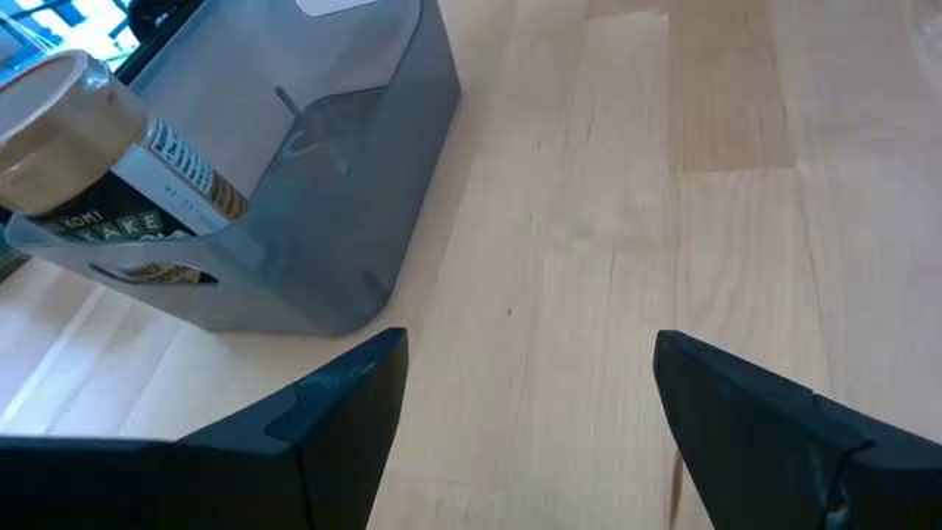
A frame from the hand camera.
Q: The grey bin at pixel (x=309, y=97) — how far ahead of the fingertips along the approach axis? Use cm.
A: 24.7cm ahead.
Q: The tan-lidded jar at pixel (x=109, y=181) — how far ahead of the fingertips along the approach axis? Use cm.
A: 6.7cm ahead.
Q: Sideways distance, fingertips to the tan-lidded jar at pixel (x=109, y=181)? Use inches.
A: Close to 5.4in left.
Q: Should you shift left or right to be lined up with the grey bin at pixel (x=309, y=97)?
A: Should be left.
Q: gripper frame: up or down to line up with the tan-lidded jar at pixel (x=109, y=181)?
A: It's up.
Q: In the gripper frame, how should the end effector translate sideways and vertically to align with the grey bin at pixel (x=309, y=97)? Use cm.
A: Shift 12.3cm left and 5.5cm up.
